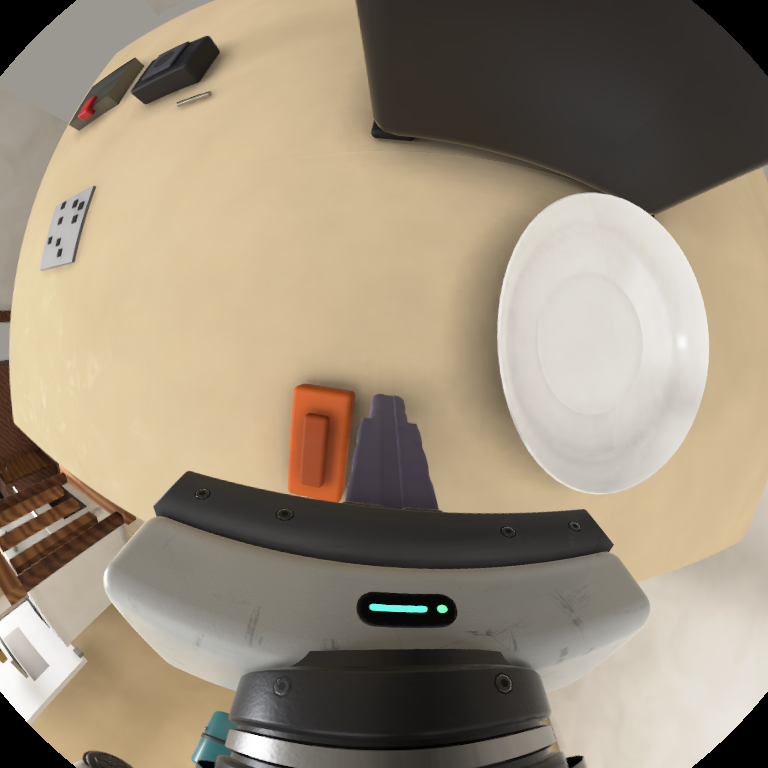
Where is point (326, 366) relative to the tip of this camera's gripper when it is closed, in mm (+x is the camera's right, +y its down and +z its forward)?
(-47, -33, 21)

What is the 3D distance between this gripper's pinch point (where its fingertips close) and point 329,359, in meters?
0.062

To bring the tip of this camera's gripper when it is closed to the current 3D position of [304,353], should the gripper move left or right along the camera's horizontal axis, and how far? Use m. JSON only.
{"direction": "left", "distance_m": 0.065}

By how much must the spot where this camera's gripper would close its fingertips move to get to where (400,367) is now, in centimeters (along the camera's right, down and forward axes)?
(1.1, -3.1, 1.8)

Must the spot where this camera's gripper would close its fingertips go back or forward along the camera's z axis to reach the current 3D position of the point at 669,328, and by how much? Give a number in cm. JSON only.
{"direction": "back", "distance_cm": 2.2}

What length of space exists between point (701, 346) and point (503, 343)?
0.706ft

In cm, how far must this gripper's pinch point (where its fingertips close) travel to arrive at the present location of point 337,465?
5.6

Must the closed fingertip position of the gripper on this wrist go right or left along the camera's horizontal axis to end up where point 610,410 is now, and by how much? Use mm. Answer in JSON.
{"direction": "right", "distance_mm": 203}

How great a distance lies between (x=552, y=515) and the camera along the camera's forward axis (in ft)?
0.245

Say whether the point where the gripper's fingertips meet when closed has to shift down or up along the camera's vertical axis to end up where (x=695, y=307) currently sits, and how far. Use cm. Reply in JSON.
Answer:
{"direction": "up", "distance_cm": 8.8}

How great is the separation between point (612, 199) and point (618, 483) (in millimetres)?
220

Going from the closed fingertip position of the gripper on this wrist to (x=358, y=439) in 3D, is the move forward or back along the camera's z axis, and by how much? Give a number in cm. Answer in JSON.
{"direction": "back", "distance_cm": 7.2}

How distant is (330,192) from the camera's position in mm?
210

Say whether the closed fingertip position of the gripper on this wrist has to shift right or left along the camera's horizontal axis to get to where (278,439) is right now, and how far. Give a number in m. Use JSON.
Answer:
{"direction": "left", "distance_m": 0.091}

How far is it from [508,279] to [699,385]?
0.220 m

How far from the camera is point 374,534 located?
0.065 metres

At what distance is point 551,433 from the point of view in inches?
8.14

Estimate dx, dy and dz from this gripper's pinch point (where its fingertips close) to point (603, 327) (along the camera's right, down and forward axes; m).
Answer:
(0.188, -0.068, -0.003)

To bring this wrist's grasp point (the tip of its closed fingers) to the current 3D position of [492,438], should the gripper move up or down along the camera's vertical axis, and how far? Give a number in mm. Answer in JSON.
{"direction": "down", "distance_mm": 26}

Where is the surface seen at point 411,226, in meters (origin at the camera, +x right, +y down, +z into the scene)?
(0.022, -0.125, 0.211)
